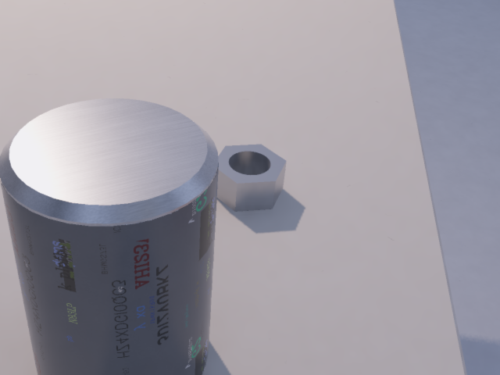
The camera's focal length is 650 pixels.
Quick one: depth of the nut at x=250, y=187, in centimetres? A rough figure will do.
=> 37
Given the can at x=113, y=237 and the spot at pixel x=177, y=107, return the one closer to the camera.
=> can at x=113, y=237
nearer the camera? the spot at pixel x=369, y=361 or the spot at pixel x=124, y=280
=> spot at pixel x=124, y=280
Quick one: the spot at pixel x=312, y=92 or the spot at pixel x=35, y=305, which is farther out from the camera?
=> spot at pixel x=312, y=92
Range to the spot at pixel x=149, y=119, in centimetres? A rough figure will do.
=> 24
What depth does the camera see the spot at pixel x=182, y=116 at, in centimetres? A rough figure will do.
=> 24
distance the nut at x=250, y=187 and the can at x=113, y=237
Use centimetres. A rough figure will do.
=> 17
